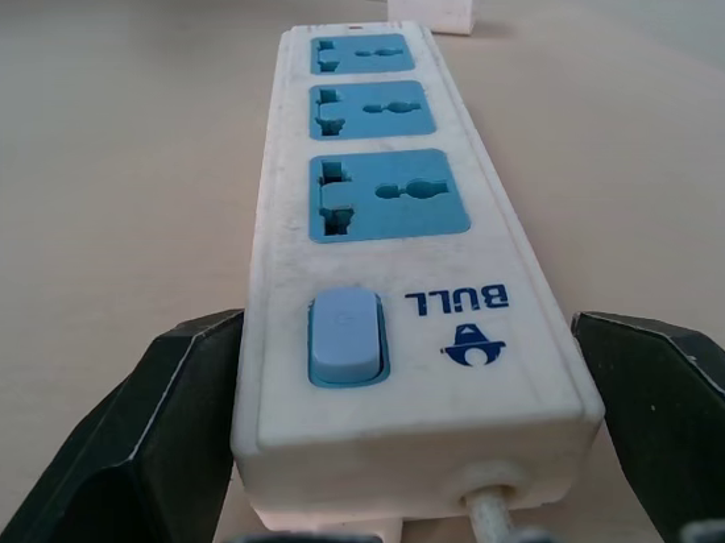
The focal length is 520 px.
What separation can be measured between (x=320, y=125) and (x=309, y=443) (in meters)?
0.09

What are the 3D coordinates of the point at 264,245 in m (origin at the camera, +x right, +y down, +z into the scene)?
(-0.019, -0.005, 0.099)

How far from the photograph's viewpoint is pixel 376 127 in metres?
0.13

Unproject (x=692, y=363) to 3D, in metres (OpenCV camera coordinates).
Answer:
(0.044, 0.012, 0.068)

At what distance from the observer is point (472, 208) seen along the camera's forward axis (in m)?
0.10

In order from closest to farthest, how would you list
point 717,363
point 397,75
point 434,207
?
1. point 717,363
2. point 434,207
3. point 397,75

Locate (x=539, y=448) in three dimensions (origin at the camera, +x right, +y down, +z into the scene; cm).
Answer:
(2.6, 2.6, 7.5)

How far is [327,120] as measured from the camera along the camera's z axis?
0.13 meters

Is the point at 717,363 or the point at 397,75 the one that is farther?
the point at 397,75

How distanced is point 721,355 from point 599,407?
0.70 inches

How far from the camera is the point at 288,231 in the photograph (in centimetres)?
10.2

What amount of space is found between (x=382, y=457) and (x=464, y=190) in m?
0.06

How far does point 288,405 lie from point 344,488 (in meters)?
0.02

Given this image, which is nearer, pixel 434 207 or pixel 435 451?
pixel 435 451

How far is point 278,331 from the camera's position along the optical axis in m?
0.08

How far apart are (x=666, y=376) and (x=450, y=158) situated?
2.63 inches

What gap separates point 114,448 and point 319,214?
0.06 m

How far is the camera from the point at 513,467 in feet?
0.26

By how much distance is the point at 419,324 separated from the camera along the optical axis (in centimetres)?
8.3

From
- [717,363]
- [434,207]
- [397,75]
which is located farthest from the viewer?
[397,75]

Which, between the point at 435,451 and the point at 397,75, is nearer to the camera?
the point at 435,451

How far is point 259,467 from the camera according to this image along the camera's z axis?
7.2 cm

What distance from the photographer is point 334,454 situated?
73 mm
